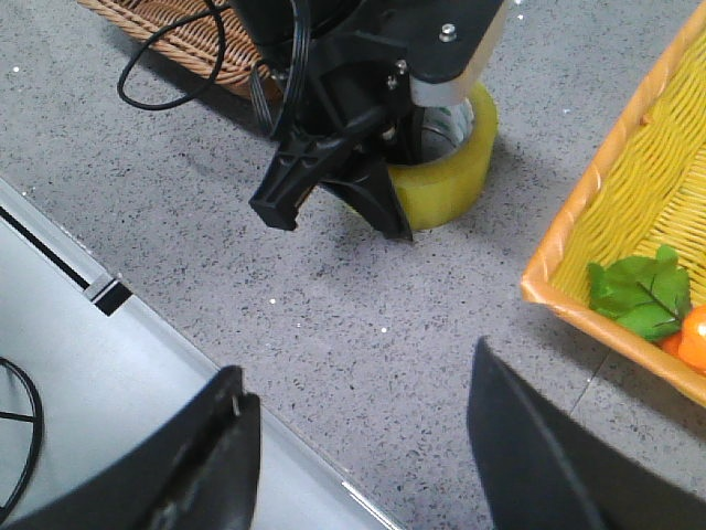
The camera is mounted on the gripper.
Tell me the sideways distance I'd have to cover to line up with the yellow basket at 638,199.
6.5 inches to the right.
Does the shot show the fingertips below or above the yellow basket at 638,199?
Below.
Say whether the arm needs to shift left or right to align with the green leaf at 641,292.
Right.
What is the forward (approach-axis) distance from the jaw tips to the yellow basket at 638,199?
8.5 inches.
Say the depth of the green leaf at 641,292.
10.8 inches.
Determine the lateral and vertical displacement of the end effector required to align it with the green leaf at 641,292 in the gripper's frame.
5.6 inches to the right, then 1.7 inches down.
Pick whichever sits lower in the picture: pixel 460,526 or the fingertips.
Pixel 460,526.
